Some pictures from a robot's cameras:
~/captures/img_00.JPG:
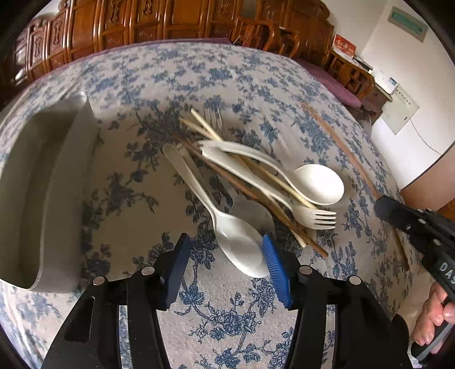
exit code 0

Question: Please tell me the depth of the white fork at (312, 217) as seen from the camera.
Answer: 165 millimeters

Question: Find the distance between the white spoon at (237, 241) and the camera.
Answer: 126 millimeters

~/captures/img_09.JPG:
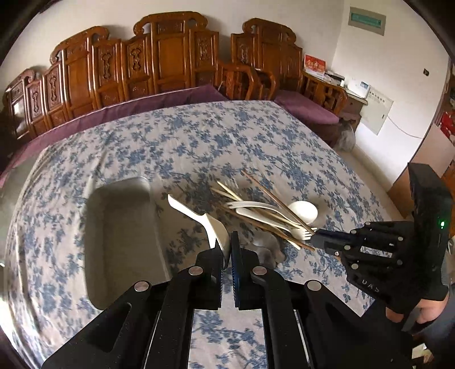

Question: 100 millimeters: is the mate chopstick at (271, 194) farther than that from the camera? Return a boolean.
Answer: True

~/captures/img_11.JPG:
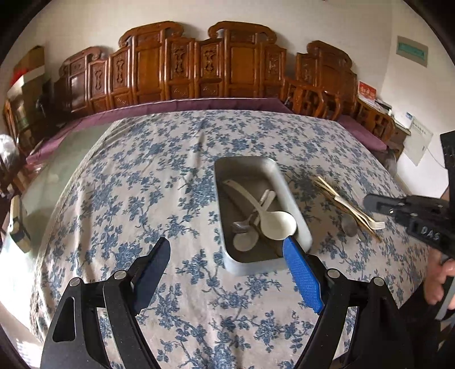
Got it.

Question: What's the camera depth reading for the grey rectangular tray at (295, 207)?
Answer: 262 millimeters

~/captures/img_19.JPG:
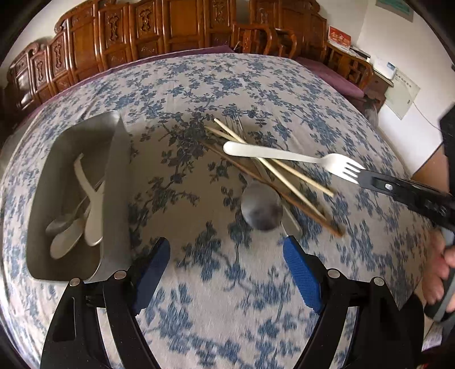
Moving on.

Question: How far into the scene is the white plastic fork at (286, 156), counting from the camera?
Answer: 166 millimeters

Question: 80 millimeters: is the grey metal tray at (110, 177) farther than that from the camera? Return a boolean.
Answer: True

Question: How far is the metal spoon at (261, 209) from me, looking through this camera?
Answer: 173 millimeters

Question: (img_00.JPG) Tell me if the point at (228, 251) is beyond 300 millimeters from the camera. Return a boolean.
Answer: False

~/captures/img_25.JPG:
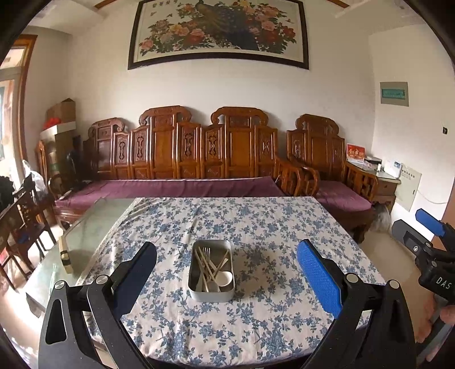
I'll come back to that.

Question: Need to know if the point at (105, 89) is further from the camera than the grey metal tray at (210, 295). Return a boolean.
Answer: True

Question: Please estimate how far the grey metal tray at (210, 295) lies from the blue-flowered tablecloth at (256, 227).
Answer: 394 millimeters

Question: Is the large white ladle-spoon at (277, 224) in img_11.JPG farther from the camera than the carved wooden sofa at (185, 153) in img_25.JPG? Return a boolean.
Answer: False

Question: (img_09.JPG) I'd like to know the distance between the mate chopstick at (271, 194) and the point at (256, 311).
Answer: 217 millimeters

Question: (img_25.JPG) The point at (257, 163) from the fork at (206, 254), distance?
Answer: 1194 millimeters

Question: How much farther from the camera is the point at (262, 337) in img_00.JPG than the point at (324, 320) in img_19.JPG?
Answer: 62 millimeters

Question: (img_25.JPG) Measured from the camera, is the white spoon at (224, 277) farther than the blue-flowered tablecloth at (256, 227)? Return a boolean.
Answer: False

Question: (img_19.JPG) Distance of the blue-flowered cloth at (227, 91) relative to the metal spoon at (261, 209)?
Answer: 259 millimeters

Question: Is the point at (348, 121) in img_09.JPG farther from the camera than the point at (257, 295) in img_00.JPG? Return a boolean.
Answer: True

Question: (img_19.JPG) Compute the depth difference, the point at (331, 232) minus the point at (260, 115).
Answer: -98 millimeters

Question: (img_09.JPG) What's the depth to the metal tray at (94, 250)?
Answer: 204 millimeters

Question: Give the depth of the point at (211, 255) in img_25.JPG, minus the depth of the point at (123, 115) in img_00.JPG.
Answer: 378 millimeters

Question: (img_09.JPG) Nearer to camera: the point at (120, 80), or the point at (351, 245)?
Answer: The point at (351, 245)

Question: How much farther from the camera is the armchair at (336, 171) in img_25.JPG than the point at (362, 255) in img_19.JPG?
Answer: 1433 millimeters

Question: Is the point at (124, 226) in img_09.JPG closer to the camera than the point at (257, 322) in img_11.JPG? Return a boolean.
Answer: False

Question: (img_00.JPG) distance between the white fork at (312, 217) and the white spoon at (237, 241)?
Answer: 91 millimeters

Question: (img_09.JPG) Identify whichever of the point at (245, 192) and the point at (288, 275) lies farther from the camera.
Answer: The point at (245, 192)

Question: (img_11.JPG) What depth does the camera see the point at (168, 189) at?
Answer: 340 millimeters

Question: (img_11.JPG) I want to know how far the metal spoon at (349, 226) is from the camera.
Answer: 294 millimeters

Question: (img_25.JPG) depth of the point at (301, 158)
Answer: 1578 millimeters

